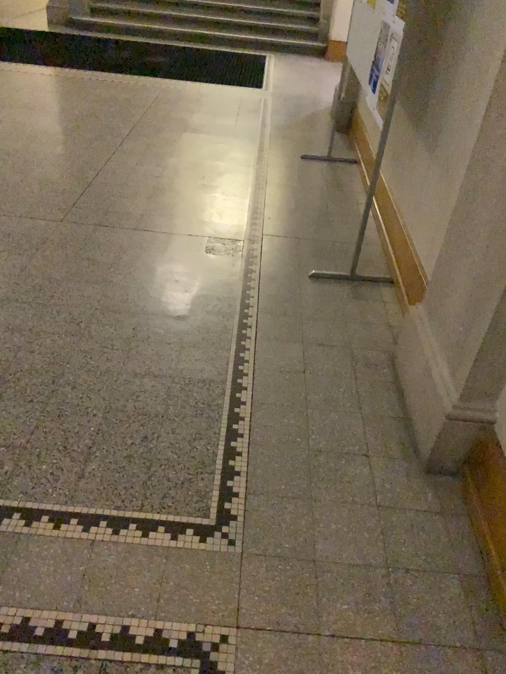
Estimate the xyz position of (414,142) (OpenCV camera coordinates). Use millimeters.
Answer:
(802, -931, 2766)

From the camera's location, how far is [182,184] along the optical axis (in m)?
3.68

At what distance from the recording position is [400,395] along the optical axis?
2.10 m

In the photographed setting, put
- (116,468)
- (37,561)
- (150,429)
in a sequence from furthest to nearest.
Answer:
(150,429) → (116,468) → (37,561)

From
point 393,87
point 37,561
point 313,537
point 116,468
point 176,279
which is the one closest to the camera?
point 37,561

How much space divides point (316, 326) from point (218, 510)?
42.2 inches

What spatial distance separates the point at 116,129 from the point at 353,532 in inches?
156

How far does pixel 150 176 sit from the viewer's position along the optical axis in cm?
374

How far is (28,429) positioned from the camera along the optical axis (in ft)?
5.99

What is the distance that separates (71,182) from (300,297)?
1.83 meters

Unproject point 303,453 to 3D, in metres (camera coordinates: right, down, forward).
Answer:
(0.17, 0.41, 1.84)

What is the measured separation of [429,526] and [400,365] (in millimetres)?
634

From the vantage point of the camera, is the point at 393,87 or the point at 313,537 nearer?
the point at 313,537

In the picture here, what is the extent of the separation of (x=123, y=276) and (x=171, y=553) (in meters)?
1.50

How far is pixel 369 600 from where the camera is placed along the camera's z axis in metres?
1.45

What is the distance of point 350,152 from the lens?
4477mm

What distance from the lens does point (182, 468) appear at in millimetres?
1748

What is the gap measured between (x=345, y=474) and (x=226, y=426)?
1.40 ft

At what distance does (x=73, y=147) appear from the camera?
409 centimetres

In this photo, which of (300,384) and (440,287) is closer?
(440,287)

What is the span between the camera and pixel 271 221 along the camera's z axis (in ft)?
10.9

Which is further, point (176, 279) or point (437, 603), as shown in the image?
point (176, 279)

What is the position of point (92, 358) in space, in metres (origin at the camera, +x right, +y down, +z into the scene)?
(-0.62, 0.11, 2.15)
